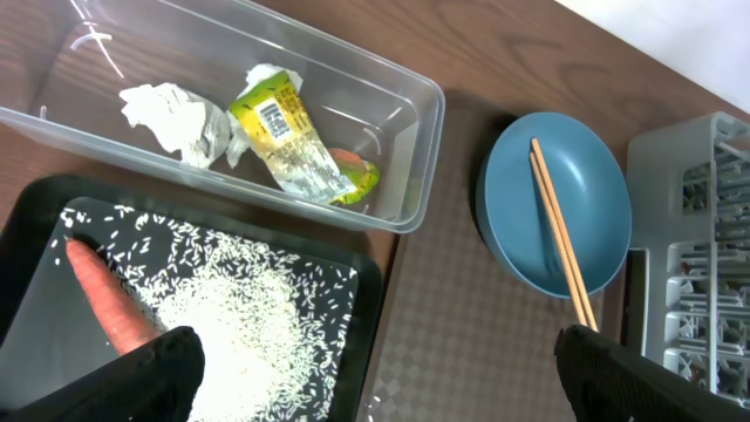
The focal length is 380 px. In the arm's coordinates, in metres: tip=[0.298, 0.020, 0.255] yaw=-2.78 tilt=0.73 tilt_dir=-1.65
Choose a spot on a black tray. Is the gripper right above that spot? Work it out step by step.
Black tray: pixel (365, 281)
Going straight down, the gripper lands at: (270, 301)
Error right in the image ≈ 0.087 m
Error up in the image ≈ 0.018 m
Image right, in the arm's axes = (cos(yaw), sin(yaw)) = (cos(-2.78), sin(-2.78)) = (-0.935, -0.354)
Image up, in the arm's axes = (-sin(yaw), cos(yaw)) = (0.354, -0.935)
Move = error right * image right + error up * image up = 0.087 * (-0.935, -0.354) + 0.018 * (0.354, -0.935) = (-0.075, -0.048) m
New position = tip + move = (0.298, 0.020) + (-0.075, -0.048) = (0.223, -0.028) m
Distance to move = sqrt((-0.075)^2 + (-0.048)^2) = 0.089 m
Lined up (within 0.02 m)? 0.089 >= 0.02, so no
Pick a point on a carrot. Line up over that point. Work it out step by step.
Carrot: pixel (111, 306)
Going straight down, the gripper lands at: (270, 301)
Error right in the image ≈ -0.115 m
Error up in the image ≈ -0.002 m
Image right, in the arm's axes = (cos(yaw), sin(yaw)) = (cos(-2.78), sin(-2.78)) = (-0.935, -0.354)
Image up, in the arm's axes = (-sin(yaw), cos(yaw)) = (0.354, -0.935)
Move = error right * image right + error up * image up = -0.115 * (-0.935, -0.354) + (-0.002) * (0.354, -0.935) = (0.107, 0.043) m
New position = tip + move = (0.298, 0.020) + (0.107, 0.043) = (0.405, 0.063) m
Distance to move = sqrt(0.107^2 + 0.043^2) = 0.115 m
Already lined up (within 0.02 m)? 0.115 >= 0.02, so no
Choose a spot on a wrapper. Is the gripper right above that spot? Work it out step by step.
Wrapper: pixel (293, 140)
Going straight down, the gripper lands at: (270, 301)
Error right in the image ≈ 0.006 m
Error up in the image ≈ 0.132 m
Image right, in the arm's axes = (cos(yaw), sin(yaw)) = (cos(-2.78), sin(-2.78)) = (-0.935, -0.354)
Image up, in the arm's axes = (-sin(yaw), cos(yaw)) = (0.354, -0.935)
Move = error right * image right + error up * image up = 0.006 * (-0.935, -0.354) + 0.132 * (0.354, -0.935) = (0.041, -0.126) m
New position = tip + move = (0.298, 0.020) + (0.041, -0.126) = (0.339, -0.106) m
Distance to move = sqrt(0.041^2 + (-0.126)^2) = 0.133 m
Lined up (within 0.02 m)? 0.133 >= 0.02, so no
